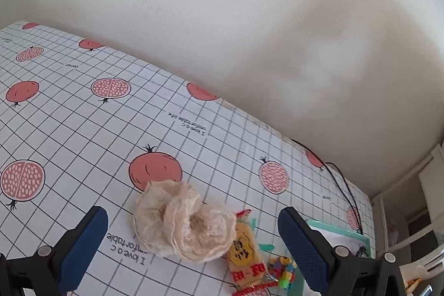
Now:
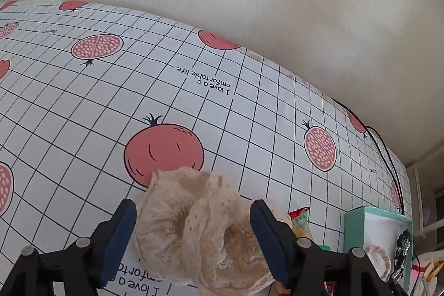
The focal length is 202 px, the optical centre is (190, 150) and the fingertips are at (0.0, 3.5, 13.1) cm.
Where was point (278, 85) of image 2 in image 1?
[243, 129]
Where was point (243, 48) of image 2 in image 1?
[220, 99]
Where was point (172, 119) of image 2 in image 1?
[162, 149]
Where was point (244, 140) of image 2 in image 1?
[211, 167]
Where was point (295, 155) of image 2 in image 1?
[250, 180]
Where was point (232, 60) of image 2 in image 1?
[210, 109]
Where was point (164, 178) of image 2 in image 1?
[154, 185]
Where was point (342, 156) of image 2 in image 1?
[294, 184]
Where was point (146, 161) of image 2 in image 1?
[143, 174]
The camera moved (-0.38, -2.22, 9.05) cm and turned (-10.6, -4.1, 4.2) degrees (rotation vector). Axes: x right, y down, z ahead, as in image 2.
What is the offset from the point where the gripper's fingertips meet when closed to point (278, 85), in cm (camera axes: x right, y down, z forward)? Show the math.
Match in image 1: (243, 129)
Lens distortion: too large to triangulate
Depth ≈ 25.1 cm
Right of the camera ≈ 12.1 cm
Down from the camera ≈ -9.0 cm
From the fingertips = (right, down, depth) - fingertips = (12.1, -9.0, 25.1) - (0.0, 3.5, 13.1) = (12.1, -12.5, 12.0) cm
Between the fingers? no
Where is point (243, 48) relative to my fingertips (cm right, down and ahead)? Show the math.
Match in image 1: (220, 99)
Lens distortion: too large to triangulate
Depth ≈ 27.2 cm
Right of the camera ≈ 8.1 cm
Down from the camera ≈ -15.6 cm
From the fingertips = (right, down, depth) - fingertips = (8.1, -15.6, 27.2) - (0.0, 3.5, 13.1) = (8.1, -19.1, 14.1) cm
Between the fingers? no
